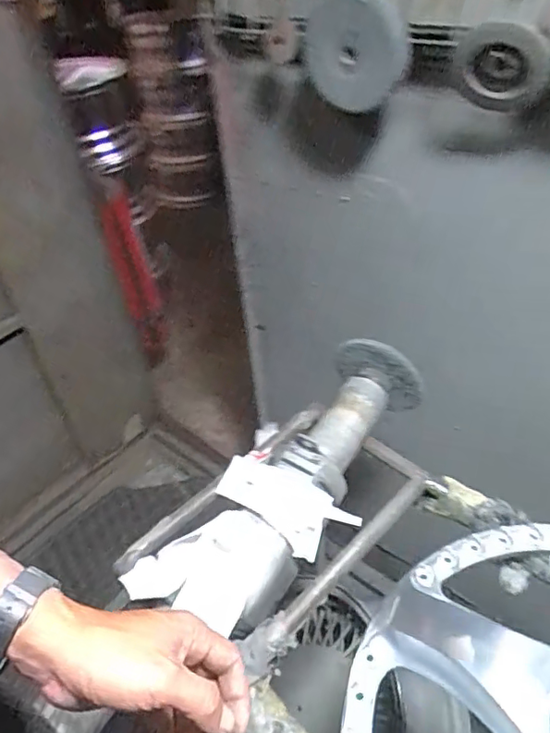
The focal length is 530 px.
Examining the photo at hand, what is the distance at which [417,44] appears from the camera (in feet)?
1.767

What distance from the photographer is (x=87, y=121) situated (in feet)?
4.696

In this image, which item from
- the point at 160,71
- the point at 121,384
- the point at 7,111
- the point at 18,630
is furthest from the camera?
the point at 160,71

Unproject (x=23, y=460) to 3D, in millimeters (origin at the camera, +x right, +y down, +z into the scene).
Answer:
(-620, 232, 1326)

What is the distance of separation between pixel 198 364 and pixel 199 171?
1.038 m

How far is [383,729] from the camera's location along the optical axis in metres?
0.754

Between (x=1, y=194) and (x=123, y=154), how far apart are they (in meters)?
0.623

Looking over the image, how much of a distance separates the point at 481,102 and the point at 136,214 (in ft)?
3.836

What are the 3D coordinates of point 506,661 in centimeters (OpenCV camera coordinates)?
(19.0, 24.2, 44.0)

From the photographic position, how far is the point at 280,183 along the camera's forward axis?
2.637ft

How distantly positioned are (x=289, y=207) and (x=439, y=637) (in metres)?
0.606

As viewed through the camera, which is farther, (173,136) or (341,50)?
(173,136)

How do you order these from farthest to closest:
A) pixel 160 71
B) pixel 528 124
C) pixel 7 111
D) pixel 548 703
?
pixel 160 71 > pixel 7 111 > pixel 528 124 > pixel 548 703

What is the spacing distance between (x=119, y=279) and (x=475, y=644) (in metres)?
1.075

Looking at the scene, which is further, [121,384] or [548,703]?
[121,384]

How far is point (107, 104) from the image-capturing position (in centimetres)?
154.6

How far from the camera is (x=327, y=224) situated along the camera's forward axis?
2.593 ft

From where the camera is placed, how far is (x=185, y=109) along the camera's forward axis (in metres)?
2.267

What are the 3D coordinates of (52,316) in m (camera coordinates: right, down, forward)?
(-0.500, -0.113, 1.199)

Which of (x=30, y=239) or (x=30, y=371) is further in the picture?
(x=30, y=371)

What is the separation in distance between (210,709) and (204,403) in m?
1.356

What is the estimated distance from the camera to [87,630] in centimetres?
33.8

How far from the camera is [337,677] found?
79.7 cm
